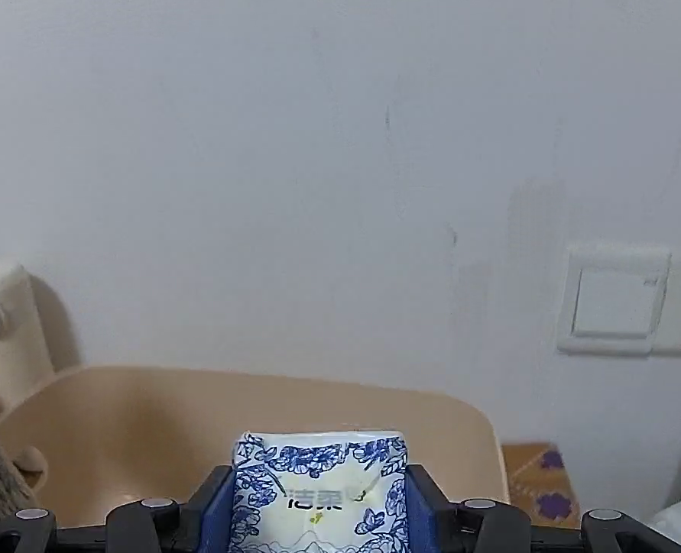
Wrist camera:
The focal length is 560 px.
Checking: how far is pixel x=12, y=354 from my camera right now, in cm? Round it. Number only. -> 40
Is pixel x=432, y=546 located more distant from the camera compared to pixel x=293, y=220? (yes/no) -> No
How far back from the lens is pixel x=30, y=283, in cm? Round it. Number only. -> 44
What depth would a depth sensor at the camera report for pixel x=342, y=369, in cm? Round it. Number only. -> 45
